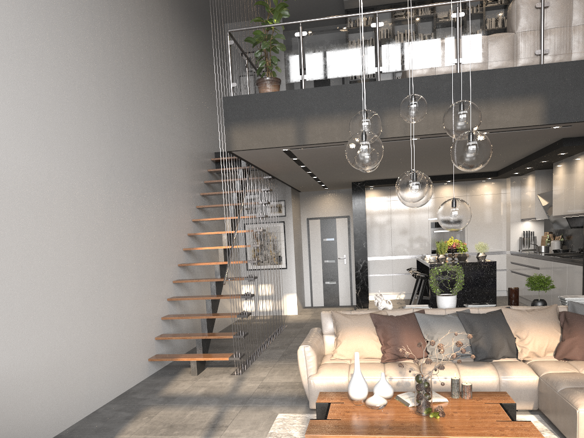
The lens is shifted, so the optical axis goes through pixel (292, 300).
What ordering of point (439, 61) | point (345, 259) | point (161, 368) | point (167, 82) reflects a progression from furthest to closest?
point (345, 259) → point (167, 82) → point (161, 368) → point (439, 61)

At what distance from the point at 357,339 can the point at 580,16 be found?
3.97 metres

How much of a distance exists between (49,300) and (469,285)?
5331 millimetres

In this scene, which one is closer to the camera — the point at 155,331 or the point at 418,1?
the point at 155,331

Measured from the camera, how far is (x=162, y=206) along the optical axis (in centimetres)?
681

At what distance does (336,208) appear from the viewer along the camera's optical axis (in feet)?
37.2

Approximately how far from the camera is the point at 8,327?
388 cm

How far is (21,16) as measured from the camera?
4148 mm

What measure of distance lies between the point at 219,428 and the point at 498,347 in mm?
2692

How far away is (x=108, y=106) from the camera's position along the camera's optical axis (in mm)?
5481

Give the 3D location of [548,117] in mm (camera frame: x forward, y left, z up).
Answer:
(5151, -2651, 1889)

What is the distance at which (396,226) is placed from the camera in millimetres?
10134

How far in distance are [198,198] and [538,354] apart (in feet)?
18.6

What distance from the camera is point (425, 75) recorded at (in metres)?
5.39

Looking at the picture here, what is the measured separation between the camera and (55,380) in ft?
14.5

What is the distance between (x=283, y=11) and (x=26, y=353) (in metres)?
4.60

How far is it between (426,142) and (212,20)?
565 cm

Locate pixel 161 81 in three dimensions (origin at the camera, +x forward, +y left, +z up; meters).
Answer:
(6.90, 1.80, 3.03)

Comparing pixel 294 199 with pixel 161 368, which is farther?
pixel 294 199

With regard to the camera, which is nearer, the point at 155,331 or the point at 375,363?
the point at 375,363

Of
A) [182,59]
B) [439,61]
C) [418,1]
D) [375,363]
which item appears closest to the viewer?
[375,363]

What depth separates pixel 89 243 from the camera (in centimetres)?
502

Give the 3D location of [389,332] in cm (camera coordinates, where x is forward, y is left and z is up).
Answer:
(491, -96, -31)
